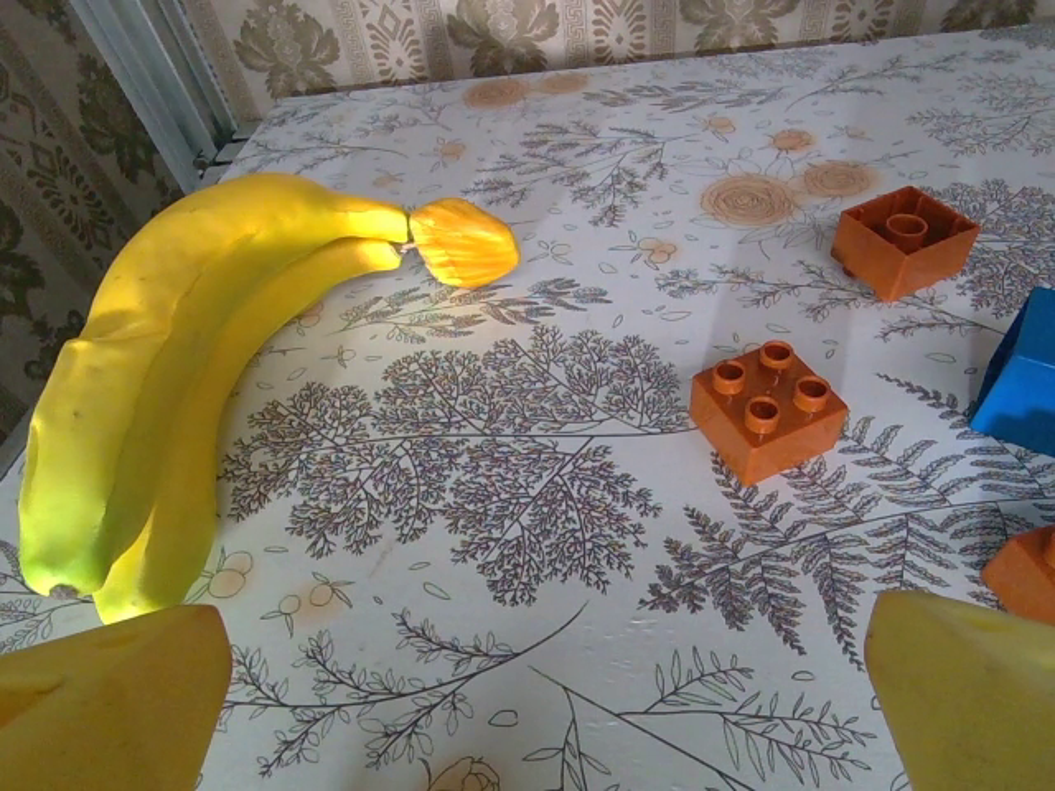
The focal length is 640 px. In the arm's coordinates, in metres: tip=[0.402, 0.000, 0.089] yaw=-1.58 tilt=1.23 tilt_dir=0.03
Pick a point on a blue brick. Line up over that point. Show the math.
Blue brick: at (1022, 371)
Where the gripper would land: (580, 767)
Gap right in the image ≈ 0.123 m
Gap up in the image ≈ 0.082 m
Image right, in the arm's axes = (cos(yaw), sin(yaw)) = (cos(-1.58), sin(-1.58)) = (-0.009, -1.000)
Image up, in the arm's axes = (-sin(yaw), cos(yaw)) = (1.000, -0.009)
Move = gap right × image right + gap up × image up = 0.123 × (-0.009, -1.000) + 0.082 × (1.000, -0.009) = (0.081, -0.124) m
Target = tip + move = (0.402, 0.000) + (0.081, -0.124) = (0.483, -0.124) m
Distance to move = √(0.081² + (-0.124)²) = 0.148 m
Lined up before the move (within 0.02 m)? 0.148 ≥ 0.02, so no
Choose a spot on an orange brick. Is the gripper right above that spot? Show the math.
Orange brick: at (767, 404)
Where the gripper would land: (580, 767)
Gap right in the image ≈ 0.057 m
Gap up in the image ≈ 0.082 m
Image right, in the arm's axes = (cos(yaw), sin(yaw)) = (cos(-1.58), sin(-1.58)) = (-0.009, -1.000)
Image up, in the arm's axes = (-sin(yaw), cos(yaw)) = (1.000, -0.009)
Move = gap right × image right + gap up × image up = 0.057 × (-0.009, -1.000) + 0.082 × (1.000, -0.009) = (0.081, -0.058) m
Target = tip + move = (0.402, 0.000) + (0.081, -0.058) = (0.483, -0.058) m
Distance to move = √(0.081² + (-0.058)²) = 0.100 m
Lined up (within 0.02 m)? 0.100 ≥ 0.02, so no
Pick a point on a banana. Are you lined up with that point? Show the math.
Banana: at (193, 360)
Where the gripper would land: (580, 767)
Gap right in the image ≈ -0.112 m
Gap up in the image ≈ 0.106 m
Image right, in the arm's axes = (cos(yaw), sin(yaw)) = (cos(-1.58), sin(-1.58)) = (-0.009, -1.000)
Image up, in the arm's axes = (-sin(yaw), cos(yaw)) = (1.000, -0.009)
Move = gap right × image right + gap up × image up = -0.112 × (-0.009, -1.000) + 0.106 × (1.000, -0.009) = (0.107, 0.111) m
Target = tip + move = (0.402, 0.000) + (0.107, 0.111) = (0.509, 0.111) m
Distance to move = √(0.107² + 0.111²) = 0.154 m
Lined up (within 0.02 m)? 0.154 ≥ 0.02, so no
